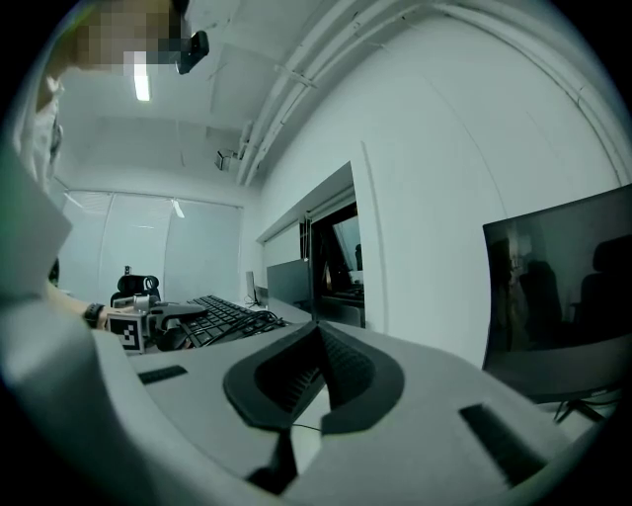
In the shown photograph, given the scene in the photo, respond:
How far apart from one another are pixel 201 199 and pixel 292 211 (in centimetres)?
190.1

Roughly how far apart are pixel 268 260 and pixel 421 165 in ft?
7.50

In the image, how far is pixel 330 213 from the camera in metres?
1.22

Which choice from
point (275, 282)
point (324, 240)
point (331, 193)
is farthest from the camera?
point (324, 240)

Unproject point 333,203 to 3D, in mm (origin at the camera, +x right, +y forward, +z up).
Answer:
(135, 1182, 384)

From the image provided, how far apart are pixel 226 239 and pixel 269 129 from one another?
5.946ft

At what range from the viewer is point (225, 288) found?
218.1 centimetres

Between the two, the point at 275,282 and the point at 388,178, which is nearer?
the point at 388,178

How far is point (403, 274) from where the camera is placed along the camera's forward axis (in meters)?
0.53

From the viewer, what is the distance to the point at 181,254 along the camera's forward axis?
6.097ft

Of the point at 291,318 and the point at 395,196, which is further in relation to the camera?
the point at 291,318

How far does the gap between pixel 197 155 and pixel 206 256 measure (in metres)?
1.95

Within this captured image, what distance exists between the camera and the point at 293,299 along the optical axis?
0.68 meters

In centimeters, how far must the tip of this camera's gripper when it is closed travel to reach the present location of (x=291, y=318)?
67.2

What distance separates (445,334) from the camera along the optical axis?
1.225 ft

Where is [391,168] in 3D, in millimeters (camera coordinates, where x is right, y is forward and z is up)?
(341, 588, 372)

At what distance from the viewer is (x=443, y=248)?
0.42 m

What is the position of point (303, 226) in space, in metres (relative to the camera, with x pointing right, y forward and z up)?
(-0.138, 1.533, 0.241)

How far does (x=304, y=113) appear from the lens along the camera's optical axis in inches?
56.32

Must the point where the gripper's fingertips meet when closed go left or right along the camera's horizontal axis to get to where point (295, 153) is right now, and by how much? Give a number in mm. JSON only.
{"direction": "left", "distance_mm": 228}

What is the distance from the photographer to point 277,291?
0.86 metres

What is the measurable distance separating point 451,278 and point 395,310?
9.94 inches

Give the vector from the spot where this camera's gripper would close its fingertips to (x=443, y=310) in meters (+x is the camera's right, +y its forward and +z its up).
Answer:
(0.442, 0.289, -0.156)

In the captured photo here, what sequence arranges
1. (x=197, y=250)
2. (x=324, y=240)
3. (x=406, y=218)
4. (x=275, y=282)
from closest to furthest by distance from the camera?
1. (x=406, y=218)
2. (x=275, y=282)
3. (x=324, y=240)
4. (x=197, y=250)

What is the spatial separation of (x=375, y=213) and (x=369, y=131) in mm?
507

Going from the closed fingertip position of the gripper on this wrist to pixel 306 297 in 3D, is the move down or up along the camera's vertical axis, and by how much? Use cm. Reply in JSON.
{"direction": "down", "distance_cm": 14.0}
